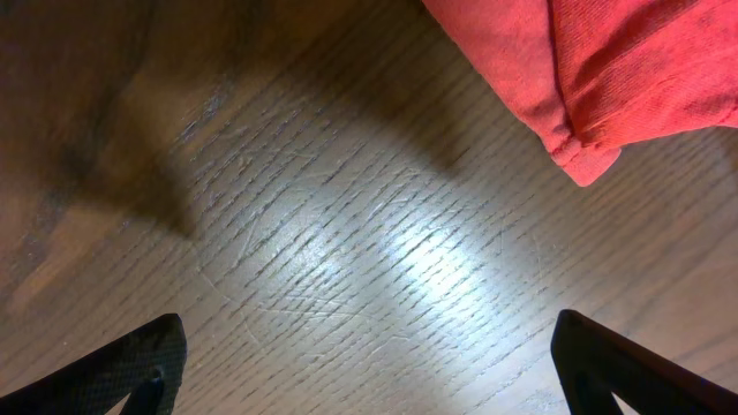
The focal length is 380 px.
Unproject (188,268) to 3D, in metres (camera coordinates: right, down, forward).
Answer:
(-0.056, 0.020, 0.118)

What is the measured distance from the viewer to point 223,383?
0.14 m

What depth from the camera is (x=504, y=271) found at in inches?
5.44

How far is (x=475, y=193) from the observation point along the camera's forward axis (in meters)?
0.12

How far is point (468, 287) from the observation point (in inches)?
5.48

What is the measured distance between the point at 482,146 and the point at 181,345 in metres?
0.10

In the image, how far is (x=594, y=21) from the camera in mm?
92

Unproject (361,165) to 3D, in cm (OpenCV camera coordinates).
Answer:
(-0.1, -1.2, 11.1)

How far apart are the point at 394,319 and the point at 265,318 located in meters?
0.05

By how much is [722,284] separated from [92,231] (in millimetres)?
240

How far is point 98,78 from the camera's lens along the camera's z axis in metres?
0.09

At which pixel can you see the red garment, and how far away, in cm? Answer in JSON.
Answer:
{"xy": [601, 69], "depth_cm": 9.6}

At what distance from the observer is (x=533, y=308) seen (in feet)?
0.49

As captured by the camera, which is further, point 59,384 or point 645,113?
point 645,113

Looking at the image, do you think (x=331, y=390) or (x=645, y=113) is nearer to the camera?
(x=645, y=113)

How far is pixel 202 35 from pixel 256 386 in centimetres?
12.6

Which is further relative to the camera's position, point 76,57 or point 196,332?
point 196,332

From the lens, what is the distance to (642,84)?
0.10 metres
